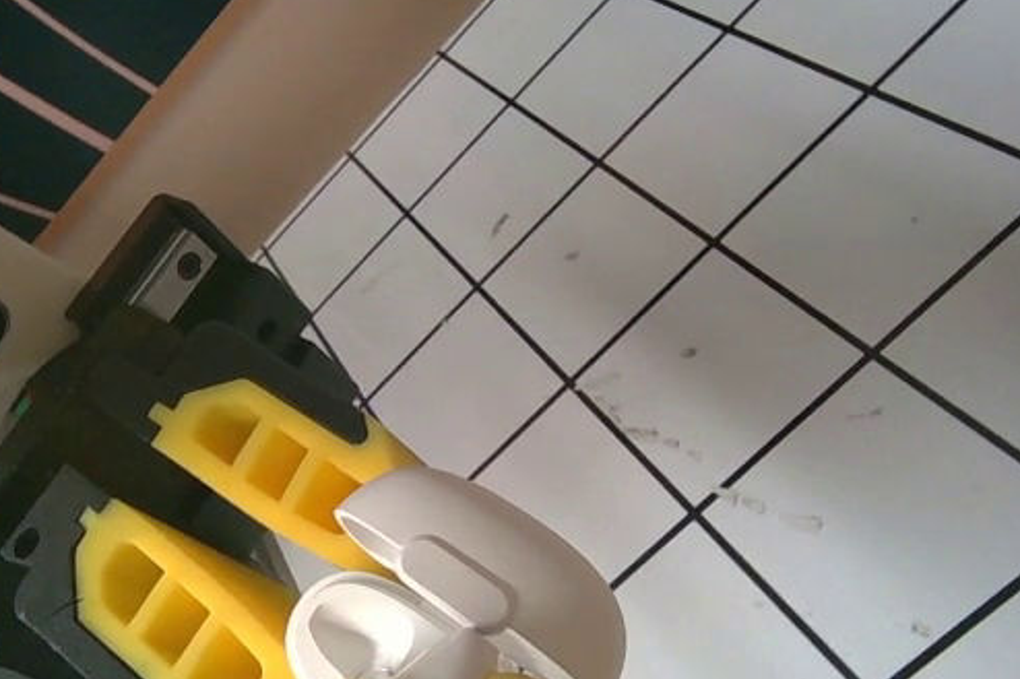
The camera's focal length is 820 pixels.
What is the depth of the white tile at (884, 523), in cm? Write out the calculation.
Actual size ~ 9.4 cm
Edge pixels: (796, 607), (978, 436)
Size in the image = sqrt((978 - 796)**2 + (607 - 436)**2) = 250 px
Depth = focal length * actual size / size in the image = 820 * 9.4 / 250 = 30.8 cm
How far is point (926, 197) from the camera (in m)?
0.355
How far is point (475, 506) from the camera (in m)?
0.110
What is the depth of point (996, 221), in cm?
33.4
